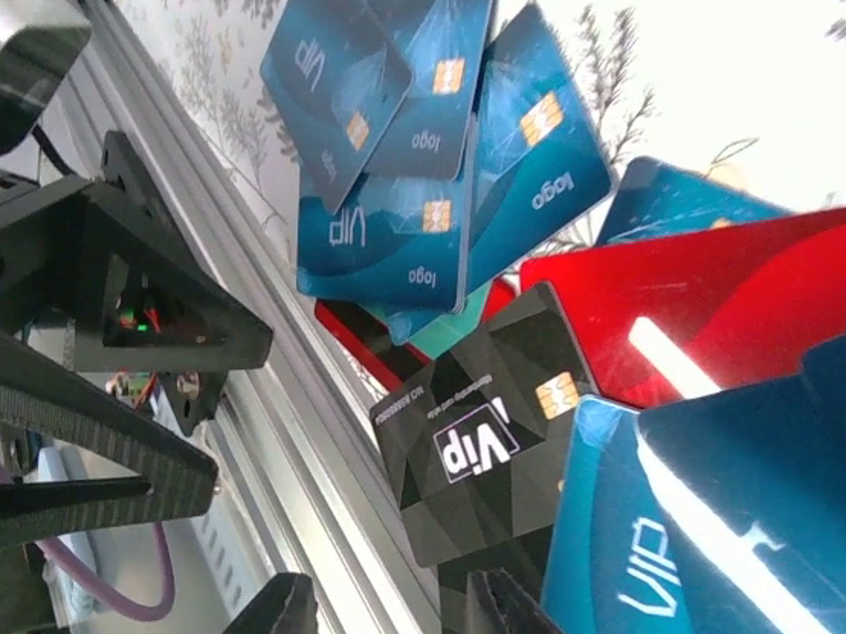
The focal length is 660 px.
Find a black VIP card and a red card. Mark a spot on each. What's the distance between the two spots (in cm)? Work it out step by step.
Black VIP card: at (475, 419), depth ≈ 17.8 cm
Red card: at (700, 309), depth ≈ 12.8 cm
Offset in the image plane ≈ 4.5 cm
Depth offset = 17.8 − 12.8 = 5.0 cm
Total distance = √(offset in the image plane² + depth offset²) = √(4.5² + 5.0²) = 6.7 cm
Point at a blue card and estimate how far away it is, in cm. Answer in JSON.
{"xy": [336, 72], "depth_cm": 21.6}
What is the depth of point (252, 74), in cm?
27.1
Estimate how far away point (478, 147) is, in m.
0.171
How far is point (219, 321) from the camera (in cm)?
22.4
